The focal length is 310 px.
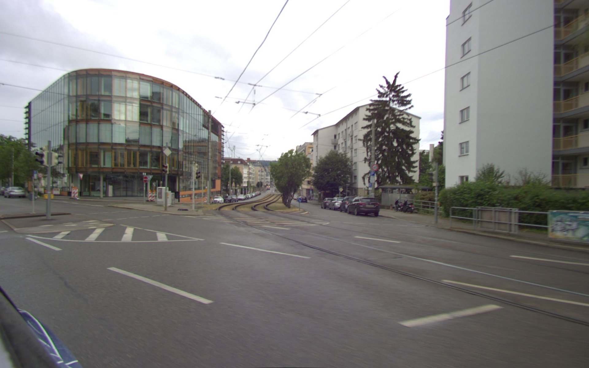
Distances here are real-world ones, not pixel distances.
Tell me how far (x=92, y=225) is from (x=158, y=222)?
7.92ft

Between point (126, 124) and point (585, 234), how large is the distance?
46.5 m

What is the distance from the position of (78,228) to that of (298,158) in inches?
998

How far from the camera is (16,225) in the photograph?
11627 mm

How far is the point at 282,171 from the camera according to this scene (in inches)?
1447

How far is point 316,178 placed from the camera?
62489 millimetres

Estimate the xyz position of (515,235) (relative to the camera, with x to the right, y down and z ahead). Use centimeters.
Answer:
(823, 184, 1116)

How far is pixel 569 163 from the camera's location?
2455 centimetres

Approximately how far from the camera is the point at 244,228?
1179cm

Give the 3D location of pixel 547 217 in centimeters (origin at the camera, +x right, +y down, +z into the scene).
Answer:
(1032, 134, 1227)

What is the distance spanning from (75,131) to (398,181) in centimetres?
4463

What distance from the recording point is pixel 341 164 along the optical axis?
62.4 meters

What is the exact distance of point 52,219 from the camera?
525 inches

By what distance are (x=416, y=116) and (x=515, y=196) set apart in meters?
54.2

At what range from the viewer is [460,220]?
57.7 ft

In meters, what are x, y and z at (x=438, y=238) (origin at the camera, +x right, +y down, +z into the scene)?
(4.73, 1.71, 9.74)

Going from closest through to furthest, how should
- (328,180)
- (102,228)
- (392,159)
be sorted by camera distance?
(102,228) < (392,159) < (328,180)

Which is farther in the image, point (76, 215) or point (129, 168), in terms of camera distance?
point (129, 168)

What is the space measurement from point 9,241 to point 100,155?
125 feet

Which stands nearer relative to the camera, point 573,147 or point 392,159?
point 573,147

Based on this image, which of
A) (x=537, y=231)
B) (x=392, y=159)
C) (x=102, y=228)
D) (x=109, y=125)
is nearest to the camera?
(x=102, y=228)

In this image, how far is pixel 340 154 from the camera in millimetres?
65767

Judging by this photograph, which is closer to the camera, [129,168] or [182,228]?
[182,228]
